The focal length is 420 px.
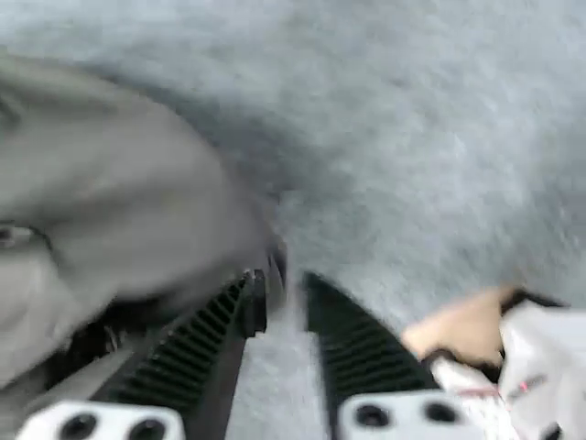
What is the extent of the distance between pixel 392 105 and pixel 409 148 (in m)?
0.023

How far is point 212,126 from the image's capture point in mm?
209

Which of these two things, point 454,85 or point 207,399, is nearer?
point 207,399

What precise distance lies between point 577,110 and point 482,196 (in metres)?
0.063

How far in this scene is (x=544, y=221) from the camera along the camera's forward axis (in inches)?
8.52

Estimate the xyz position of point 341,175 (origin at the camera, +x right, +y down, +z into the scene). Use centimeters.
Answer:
(3.1, -2.0, 21.4)

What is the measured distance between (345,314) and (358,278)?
0.399 feet

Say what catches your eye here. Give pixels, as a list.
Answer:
- dark olive shirt [101, 211]

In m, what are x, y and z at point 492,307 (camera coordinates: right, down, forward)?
(0.116, 0.051, 0.231)

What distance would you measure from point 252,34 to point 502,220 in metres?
0.156

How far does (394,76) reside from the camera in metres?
0.204

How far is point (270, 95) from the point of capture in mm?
204

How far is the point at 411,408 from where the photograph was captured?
2.92 inches

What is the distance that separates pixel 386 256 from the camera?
0.223 meters

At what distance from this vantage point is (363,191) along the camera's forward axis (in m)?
0.215

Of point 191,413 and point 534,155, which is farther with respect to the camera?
point 534,155

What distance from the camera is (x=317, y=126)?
208 mm

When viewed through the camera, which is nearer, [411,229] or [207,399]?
[207,399]
